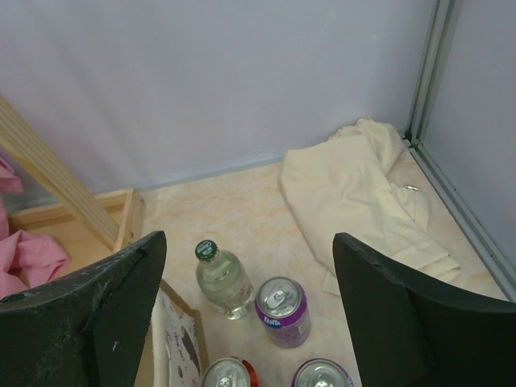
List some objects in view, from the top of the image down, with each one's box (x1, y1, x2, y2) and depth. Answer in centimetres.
- beige cloth: [280, 119, 460, 295]; 55.4 cm
- pink cloth: [0, 158, 70, 299]; 61.0 cm
- clear glass bottle: [195, 239, 255, 320]; 40.0 cm
- purple soda can: [255, 277, 310, 348]; 37.6 cm

